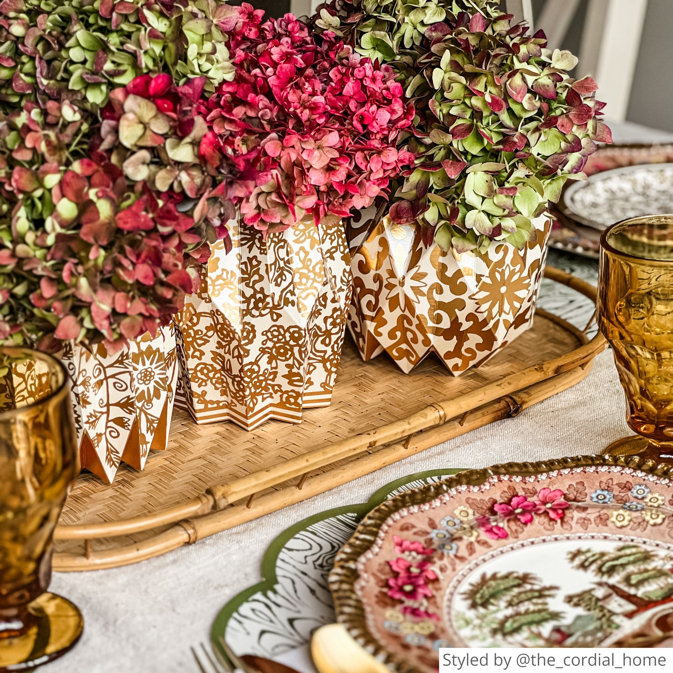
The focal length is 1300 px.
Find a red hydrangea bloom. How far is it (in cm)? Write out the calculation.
Pixel: (304, 125)
Edges: (241, 5), (350, 211)
Size in the image = sqrt((350 - 241)^2 + (211 - 5)^2) = 233 px
Physical size ≈ 14.2 cm
Depth = focal length * physical size / size in the image = 1300 * 14.2 / 233 = 79.2 cm
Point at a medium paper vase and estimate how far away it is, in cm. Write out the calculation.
Pixel: (265, 326)
Edges: (214, 420), (322, 225)
Size in the image = sqrt((322 - 214)^2 + (420 - 225)^2) = 223 px
Physical size ≈ 14.6 cm
Depth = focal length * physical size / size in the image = 1300 * 14.6 / 223 = 85.1 cm
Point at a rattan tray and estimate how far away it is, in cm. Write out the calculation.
Pixel: (312, 449)
Edges: (57, 542), (599, 336)
Size in the image = sqrt((599 - 57)^2 + (542 - 336)^2) = 580 px
Physical size ≈ 37.3 cm
Depth = focal length * physical size / size in the image = 1300 * 37.3 / 580 = 83.6 cm
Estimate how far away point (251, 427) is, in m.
0.866
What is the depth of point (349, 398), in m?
0.903
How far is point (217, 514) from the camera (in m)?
0.767
